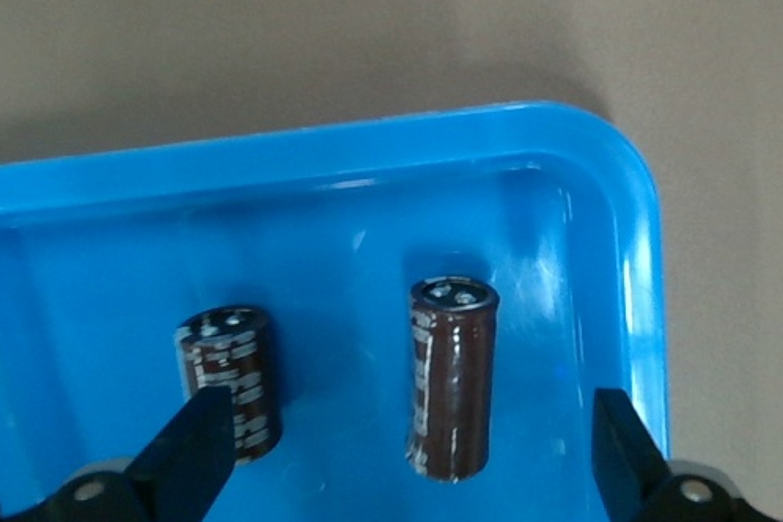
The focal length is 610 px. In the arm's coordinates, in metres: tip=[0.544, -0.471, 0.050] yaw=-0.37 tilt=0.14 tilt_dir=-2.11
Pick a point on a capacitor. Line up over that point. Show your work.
Capacitor: pixel (453, 376)
Going straight down, the gripper lands at: (420, 372)
Error right in the image ≈ 0.011 m
Error up in the image ≈ -0.001 m
Image right, in the arm's axes = (cos(yaw), sin(yaw)) = (cos(-0.37), sin(-0.37)) = (0.932, -0.362)
Image up, in the arm's axes = (-sin(yaw), cos(yaw)) = (0.362, 0.932)
Move = error right * image right + error up * image up = 0.011 * (0.932, -0.362) + (-0.001) * (0.362, 0.932) = (0.010, -0.005) m
Target = tip + move = (0.544, -0.471) + (0.010, -0.005) = (0.554, -0.476) m
Length of the move = sqrt(0.010^2 + (-0.005)^2) = 0.011 m
Lined up already (within 0.02 m)? 0.011 < 0.02, so yes
